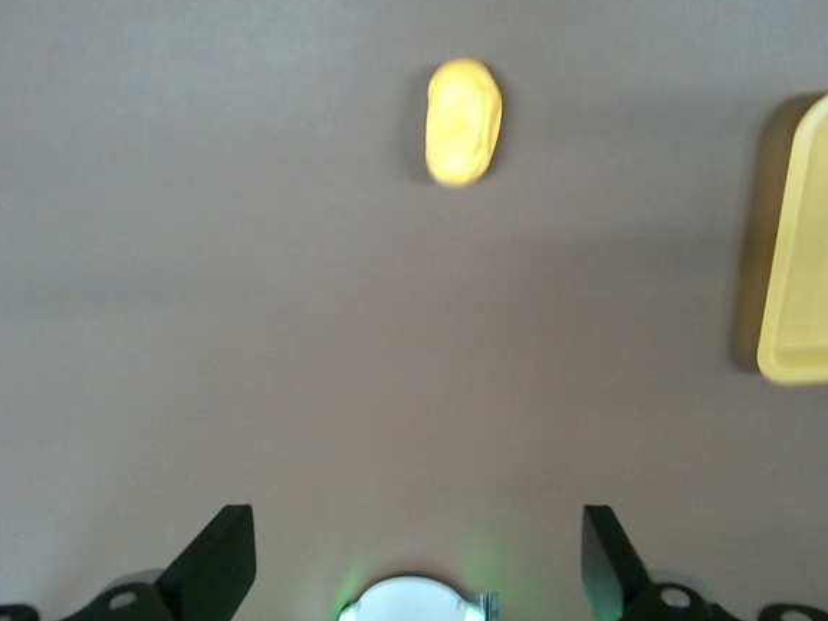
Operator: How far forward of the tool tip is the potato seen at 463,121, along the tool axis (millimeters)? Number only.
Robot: 269
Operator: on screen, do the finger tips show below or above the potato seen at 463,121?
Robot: below
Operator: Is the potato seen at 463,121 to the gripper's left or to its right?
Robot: right
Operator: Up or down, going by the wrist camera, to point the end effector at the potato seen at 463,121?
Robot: up
